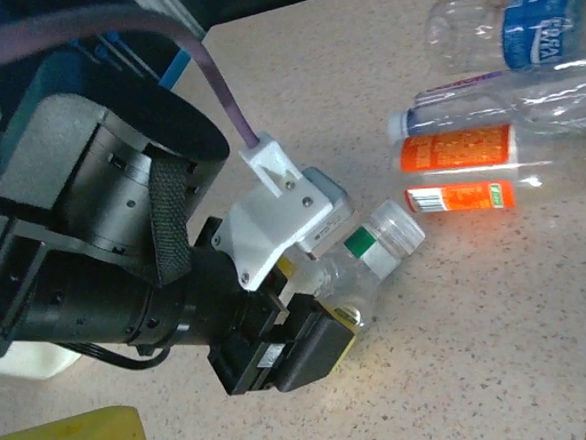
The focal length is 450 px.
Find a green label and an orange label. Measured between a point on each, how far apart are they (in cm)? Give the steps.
Green label: at (360, 242), depth ≈ 32.0 cm
Orange label: at (475, 149), depth ≈ 29.8 cm
Gap in the image plane ≈ 9.9 cm
Depth gap = 32.0 - 29.8 = 2.2 cm
Total distance = √(gap in the image plane² + depth gap²) = √(9.9² + 2.2²) = 10.1 cm
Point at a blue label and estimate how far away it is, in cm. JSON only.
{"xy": [527, 29], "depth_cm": 34.0}
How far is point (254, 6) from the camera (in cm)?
72.0
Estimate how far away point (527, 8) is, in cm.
33.8
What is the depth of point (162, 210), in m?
0.18
